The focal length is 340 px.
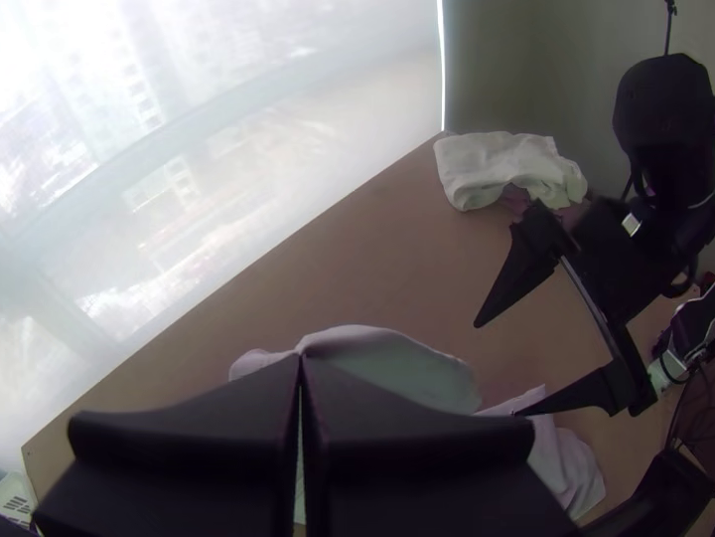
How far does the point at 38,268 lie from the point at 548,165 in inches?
39.47

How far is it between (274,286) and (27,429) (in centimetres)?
87.1

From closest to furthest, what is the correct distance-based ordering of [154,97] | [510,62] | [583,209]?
[154,97] → [583,209] → [510,62]

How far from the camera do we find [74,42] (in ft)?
1.019

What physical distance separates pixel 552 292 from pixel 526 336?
0.329 feet

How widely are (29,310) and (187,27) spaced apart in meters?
0.659

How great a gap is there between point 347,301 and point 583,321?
15.31 inches

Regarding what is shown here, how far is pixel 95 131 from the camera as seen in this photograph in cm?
43.1

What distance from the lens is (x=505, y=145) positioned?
0.637m

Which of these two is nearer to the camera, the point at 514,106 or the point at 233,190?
the point at 233,190

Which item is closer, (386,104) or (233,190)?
(233,190)

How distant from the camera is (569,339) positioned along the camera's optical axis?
1.456 feet

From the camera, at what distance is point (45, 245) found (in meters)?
0.447

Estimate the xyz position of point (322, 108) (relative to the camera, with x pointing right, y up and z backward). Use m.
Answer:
(-0.075, 0.391, -0.775)

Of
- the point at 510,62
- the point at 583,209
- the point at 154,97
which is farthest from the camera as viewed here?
the point at 510,62

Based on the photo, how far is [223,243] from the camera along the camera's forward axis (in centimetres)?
78.8

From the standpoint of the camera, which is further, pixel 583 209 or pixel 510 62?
pixel 510 62

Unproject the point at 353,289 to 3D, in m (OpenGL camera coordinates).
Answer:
(-0.007, -0.033, -0.534)

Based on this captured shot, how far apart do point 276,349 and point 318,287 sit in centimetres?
12.0

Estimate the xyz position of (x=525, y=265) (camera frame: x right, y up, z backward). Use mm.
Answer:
(119, 3, -221)

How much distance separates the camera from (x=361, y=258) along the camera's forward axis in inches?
22.55

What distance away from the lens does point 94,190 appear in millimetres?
487

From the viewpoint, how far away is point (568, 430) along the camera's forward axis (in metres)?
0.358
